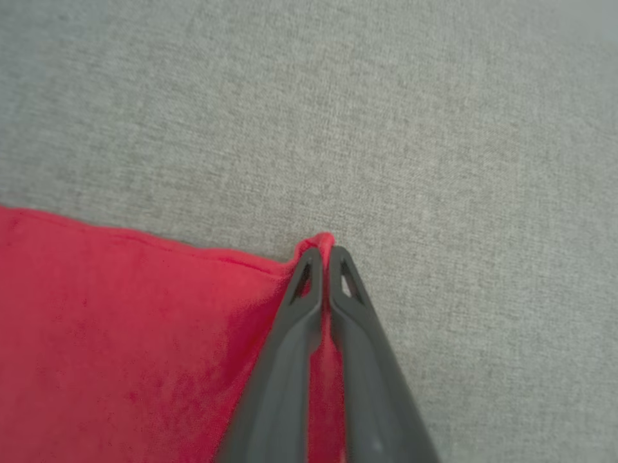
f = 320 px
Calculate the distance from the red cloth seen at <94, 321> to pixel <393, 48>. Answer in inches. Number only.

6.2

Quick one: depth of the red cloth seen at <94, 321>? Answer in inches. Number only.

3.6

What's the range from the camera to pixel <559, 272>? Answer in inches. Number only.

5.6

Work out how far pixel <609, 125> is from pixel <559, 272>. Answer in inches. Number only.

4.1

From the camera, how far is pixel <393, 48>? Answer in inches. Number only.

5.6

